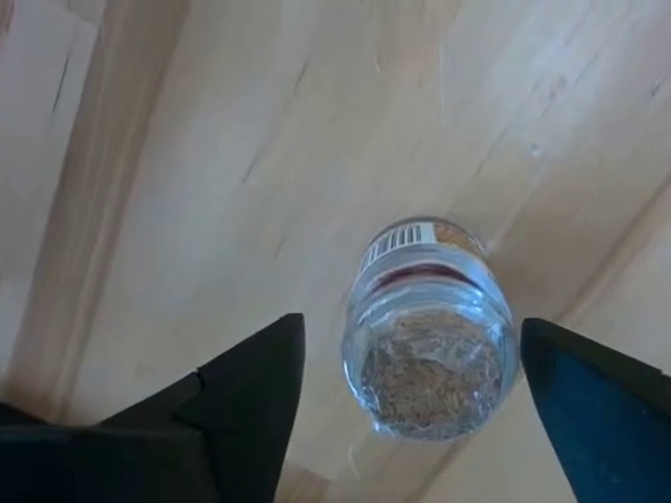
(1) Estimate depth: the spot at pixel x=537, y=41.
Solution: 12 centimeters
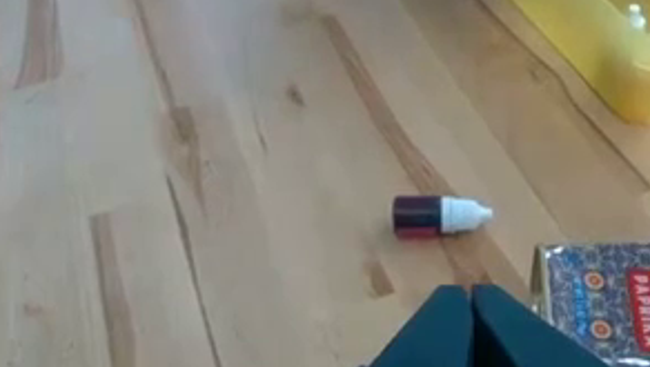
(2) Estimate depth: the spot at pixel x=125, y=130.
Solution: 44 centimeters
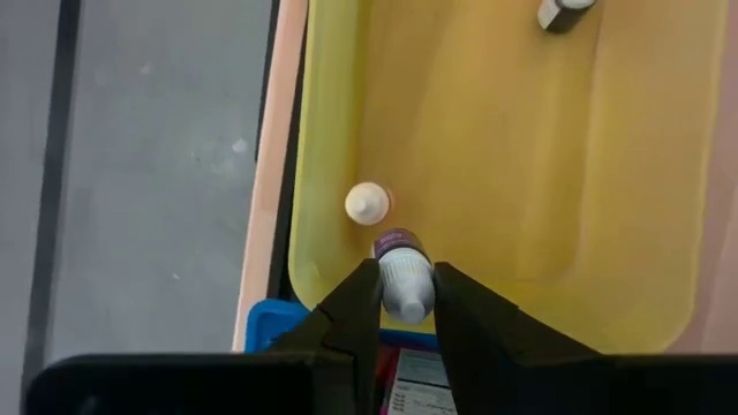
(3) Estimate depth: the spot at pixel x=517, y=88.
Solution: 18 centimeters
